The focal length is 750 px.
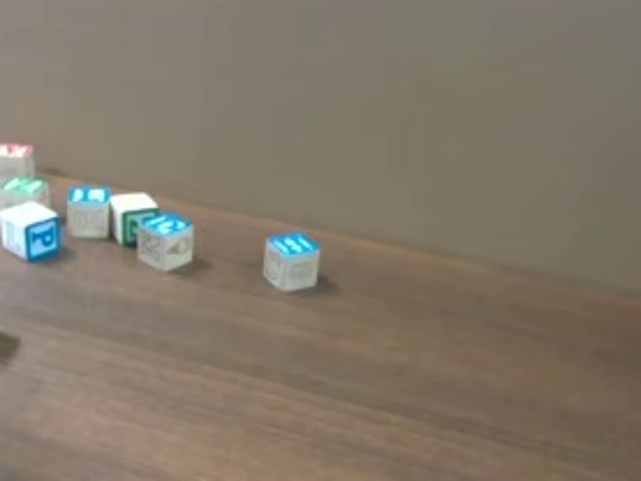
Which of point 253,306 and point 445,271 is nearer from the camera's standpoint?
point 253,306

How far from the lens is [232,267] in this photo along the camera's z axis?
57.4cm

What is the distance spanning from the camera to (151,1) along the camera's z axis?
0.617m

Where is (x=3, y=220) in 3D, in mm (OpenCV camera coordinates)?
(-231, -14, 542)

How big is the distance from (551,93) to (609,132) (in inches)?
2.08

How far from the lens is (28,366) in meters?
0.427

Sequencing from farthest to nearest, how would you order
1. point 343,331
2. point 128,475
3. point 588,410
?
point 343,331, point 588,410, point 128,475

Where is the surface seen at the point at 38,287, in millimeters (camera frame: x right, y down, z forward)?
(-194, 33, 511)

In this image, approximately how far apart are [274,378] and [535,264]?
281mm

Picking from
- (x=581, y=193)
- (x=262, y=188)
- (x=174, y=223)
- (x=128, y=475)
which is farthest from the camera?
(x=262, y=188)

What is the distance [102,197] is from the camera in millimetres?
586

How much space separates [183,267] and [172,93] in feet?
0.555

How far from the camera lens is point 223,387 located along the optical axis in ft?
1.418

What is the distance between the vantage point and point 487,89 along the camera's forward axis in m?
0.580

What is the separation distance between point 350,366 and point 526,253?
0.228 metres

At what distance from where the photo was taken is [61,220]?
0.610 metres

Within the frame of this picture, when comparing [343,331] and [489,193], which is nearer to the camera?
[343,331]

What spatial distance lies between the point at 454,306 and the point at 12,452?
12.60 inches

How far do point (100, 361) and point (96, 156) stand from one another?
0.300 metres

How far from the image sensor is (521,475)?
0.393 m

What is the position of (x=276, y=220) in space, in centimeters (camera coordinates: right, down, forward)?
(-3.9, -1.7, 66.5)

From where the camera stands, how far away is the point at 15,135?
2.301ft

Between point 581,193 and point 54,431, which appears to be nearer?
point 54,431
